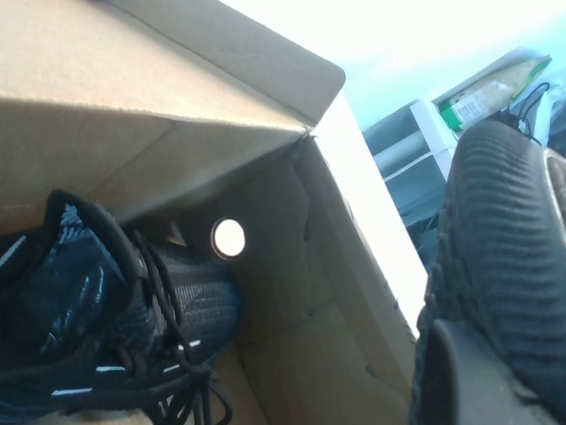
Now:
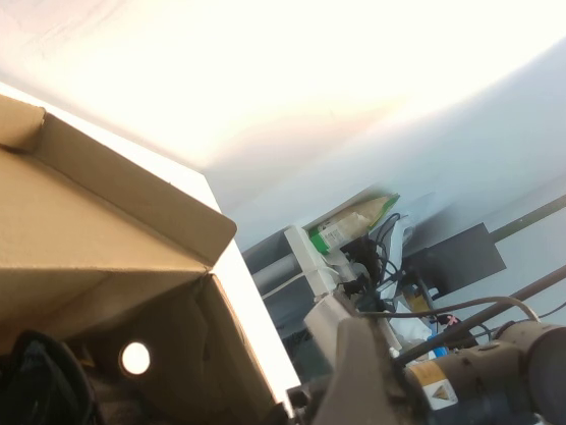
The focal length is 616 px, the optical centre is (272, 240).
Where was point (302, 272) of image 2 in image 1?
[430, 151]
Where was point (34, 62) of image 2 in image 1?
out of view
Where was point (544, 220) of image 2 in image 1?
out of view
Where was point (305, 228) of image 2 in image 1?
[435, 102]
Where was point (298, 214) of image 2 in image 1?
[427, 84]
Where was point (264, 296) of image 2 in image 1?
[386, 178]
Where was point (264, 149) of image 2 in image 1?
[387, 2]
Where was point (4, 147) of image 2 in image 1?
out of view
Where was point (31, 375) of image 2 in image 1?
[75, 249]
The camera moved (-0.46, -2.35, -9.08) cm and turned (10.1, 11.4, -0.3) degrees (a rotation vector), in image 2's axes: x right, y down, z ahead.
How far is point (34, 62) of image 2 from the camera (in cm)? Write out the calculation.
In image 1: out of view, so can't triangulate
Depth by eye ≈ 62.9 cm
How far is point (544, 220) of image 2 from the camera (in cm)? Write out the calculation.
In image 1: out of view, so can't triangulate
Depth by eye ≈ 233.5 cm
